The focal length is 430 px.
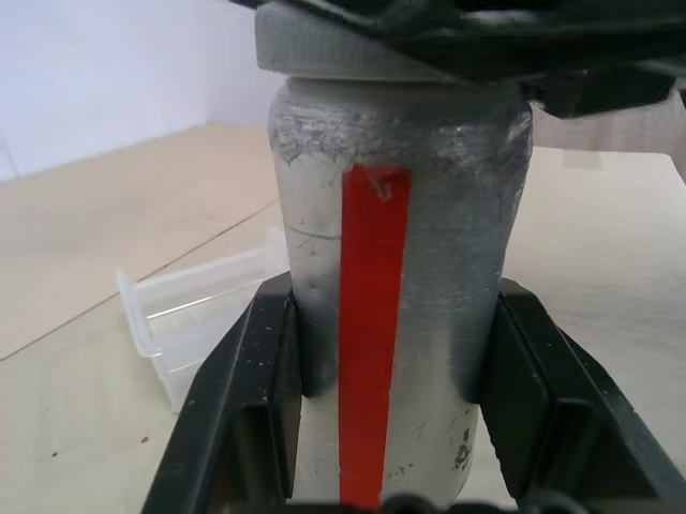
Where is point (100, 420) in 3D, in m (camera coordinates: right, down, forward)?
(-0.116, 0.077, 0.200)

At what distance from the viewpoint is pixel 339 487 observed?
0.095 metres

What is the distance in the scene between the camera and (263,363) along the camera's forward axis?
6.5cm

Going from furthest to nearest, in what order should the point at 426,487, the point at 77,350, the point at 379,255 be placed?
1. the point at 77,350
2. the point at 426,487
3. the point at 379,255

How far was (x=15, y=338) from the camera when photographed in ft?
0.842

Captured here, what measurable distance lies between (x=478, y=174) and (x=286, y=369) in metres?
0.043

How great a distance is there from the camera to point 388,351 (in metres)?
0.070

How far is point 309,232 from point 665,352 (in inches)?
9.11

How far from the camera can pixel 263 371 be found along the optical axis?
0.210 feet

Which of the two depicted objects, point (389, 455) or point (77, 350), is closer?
point (389, 455)

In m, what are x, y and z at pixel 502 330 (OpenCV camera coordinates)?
(0.029, 0.013, 0.076)

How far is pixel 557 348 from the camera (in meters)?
0.068

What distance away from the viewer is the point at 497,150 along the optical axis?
2.37 inches

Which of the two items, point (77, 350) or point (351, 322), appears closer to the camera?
point (351, 322)

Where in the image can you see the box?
(197,316)

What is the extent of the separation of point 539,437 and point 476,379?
0.020 metres

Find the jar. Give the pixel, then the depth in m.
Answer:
(397, 269), 0.063 m

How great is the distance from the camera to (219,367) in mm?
66
